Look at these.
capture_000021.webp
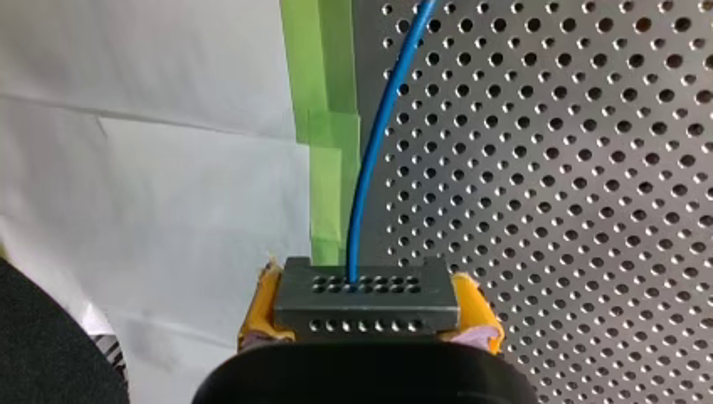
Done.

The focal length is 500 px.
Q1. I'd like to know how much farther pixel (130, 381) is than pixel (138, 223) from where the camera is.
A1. 14.9 centimetres.

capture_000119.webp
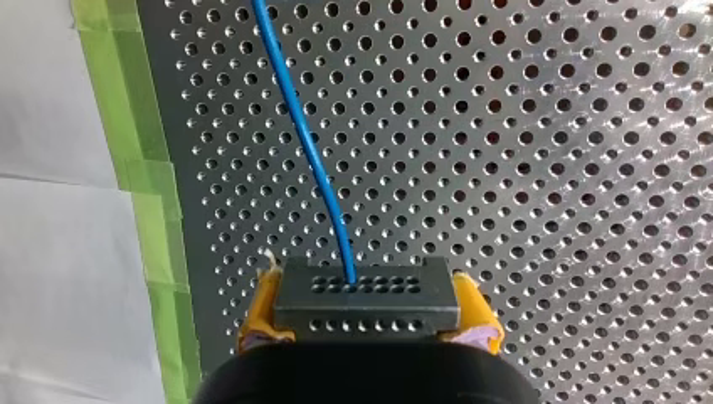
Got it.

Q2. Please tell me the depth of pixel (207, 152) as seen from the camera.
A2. 37.2 centimetres.

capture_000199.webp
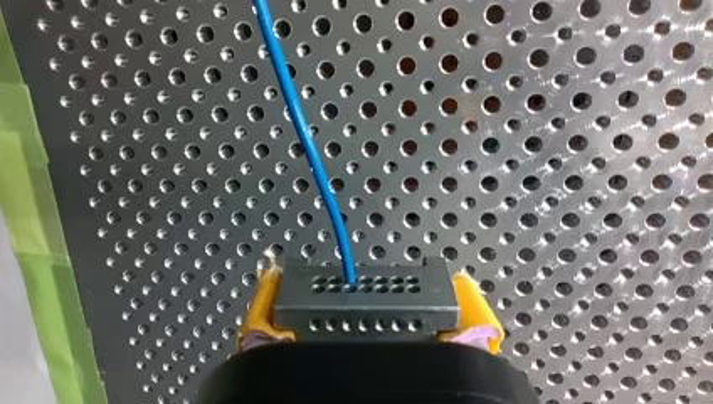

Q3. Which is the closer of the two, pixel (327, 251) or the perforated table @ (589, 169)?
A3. The perforated table @ (589, 169).

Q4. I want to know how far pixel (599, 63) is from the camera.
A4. 23.0 centimetres.

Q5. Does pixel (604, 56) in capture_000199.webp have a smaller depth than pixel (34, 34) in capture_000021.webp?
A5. Yes.

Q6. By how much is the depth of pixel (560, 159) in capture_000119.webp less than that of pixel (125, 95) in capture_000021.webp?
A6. 9.9 centimetres.

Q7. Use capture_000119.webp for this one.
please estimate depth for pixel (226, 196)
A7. 38.3 centimetres.

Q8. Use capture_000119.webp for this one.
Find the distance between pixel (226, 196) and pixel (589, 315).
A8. 27.7 centimetres.

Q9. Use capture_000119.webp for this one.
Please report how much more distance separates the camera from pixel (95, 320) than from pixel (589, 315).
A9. 11.9 centimetres.

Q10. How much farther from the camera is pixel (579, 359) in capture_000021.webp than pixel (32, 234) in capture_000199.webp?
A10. 8.2 centimetres.

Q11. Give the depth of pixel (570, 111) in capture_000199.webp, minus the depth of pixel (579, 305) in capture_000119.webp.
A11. -11.7 centimetres.

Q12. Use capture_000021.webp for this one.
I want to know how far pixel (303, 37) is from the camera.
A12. 35.1 centimetres.

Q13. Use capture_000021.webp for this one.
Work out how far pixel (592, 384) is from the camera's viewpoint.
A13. 41.5 centimetres.

